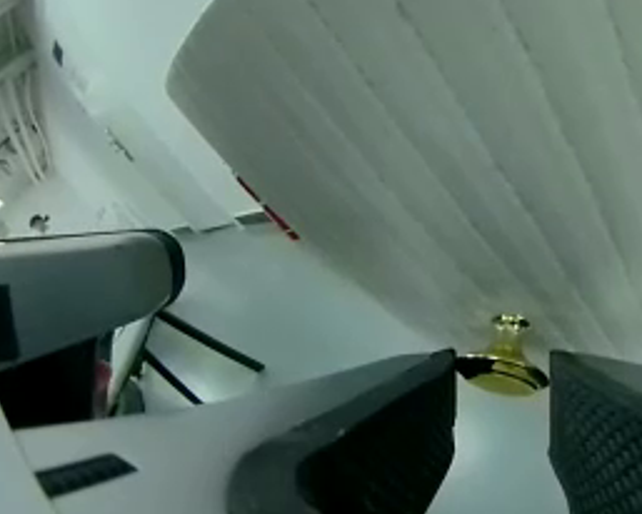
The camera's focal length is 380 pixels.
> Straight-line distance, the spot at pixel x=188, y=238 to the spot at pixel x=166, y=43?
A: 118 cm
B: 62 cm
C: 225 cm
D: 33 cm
C
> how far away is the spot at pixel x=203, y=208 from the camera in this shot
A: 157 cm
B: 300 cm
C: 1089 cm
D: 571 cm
B
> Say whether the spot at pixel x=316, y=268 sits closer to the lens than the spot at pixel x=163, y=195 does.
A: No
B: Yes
B
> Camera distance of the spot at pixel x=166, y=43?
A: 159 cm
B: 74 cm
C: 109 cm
A
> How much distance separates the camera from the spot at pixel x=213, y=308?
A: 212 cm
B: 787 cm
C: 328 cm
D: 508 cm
A
